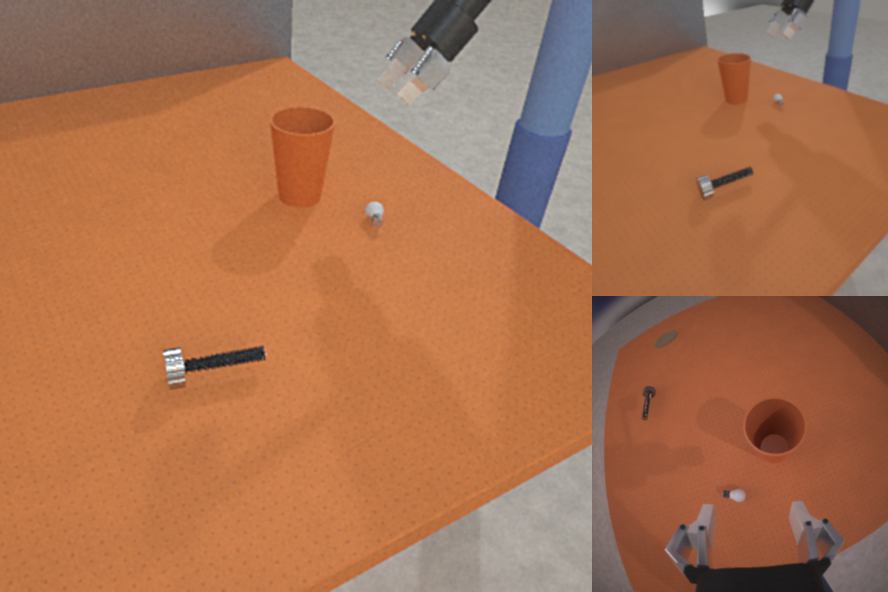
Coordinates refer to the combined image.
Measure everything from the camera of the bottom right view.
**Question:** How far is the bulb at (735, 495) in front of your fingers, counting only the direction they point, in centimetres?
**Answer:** 11.7 centimetres.

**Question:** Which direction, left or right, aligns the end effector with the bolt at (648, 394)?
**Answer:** left

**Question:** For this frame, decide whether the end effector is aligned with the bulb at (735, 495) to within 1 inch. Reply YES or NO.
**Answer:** NO.

